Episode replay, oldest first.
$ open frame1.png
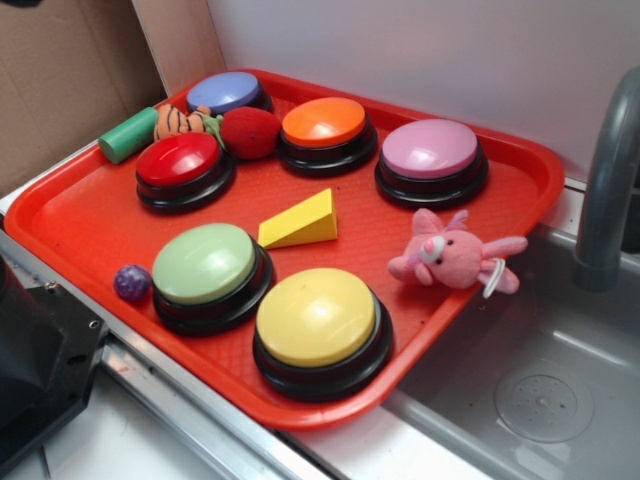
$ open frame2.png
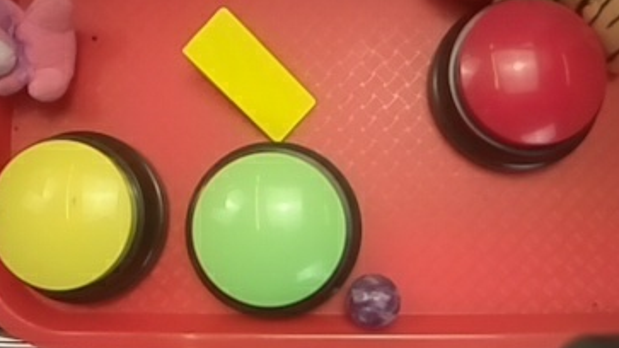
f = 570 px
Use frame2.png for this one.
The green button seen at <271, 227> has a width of 3 inches.
